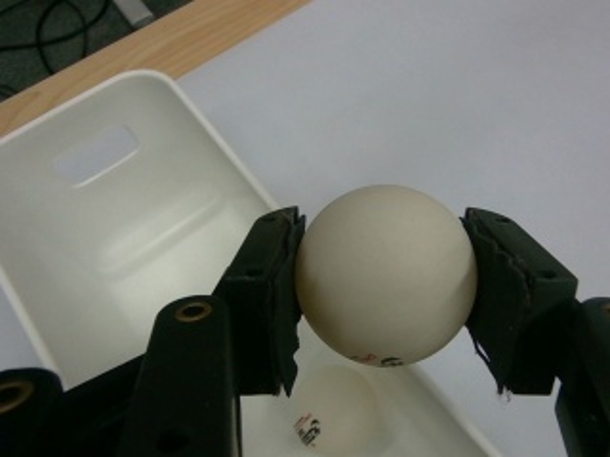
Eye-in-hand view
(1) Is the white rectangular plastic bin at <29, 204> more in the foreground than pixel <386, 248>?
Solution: No
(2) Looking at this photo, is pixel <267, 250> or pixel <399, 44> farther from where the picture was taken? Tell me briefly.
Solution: I'd go with pixel <399, 44>.
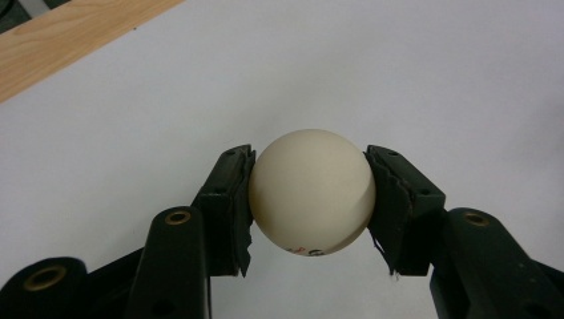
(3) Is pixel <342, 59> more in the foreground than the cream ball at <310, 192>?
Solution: No
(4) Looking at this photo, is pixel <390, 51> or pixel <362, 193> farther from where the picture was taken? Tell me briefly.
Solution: I'd go with pixel <390, 51>.
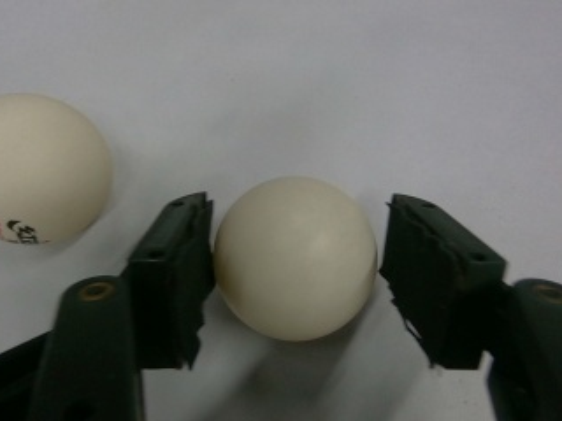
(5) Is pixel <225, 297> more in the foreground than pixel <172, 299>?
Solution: No
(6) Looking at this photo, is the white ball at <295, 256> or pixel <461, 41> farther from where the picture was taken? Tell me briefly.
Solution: I'd go with pixel <461, 41>.
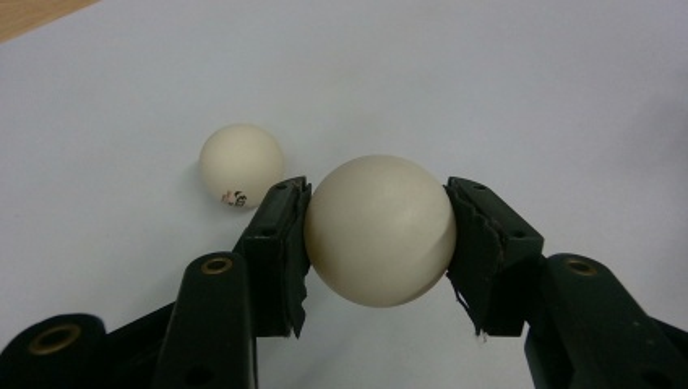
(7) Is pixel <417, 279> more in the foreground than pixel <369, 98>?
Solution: Yes
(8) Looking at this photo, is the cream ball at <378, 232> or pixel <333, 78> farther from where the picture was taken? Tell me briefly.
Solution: I'd go with pixel <333, 78>.
